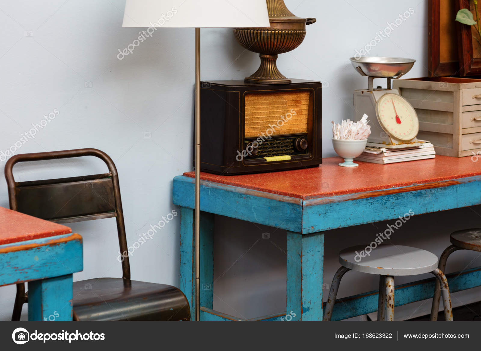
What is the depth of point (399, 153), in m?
2.740
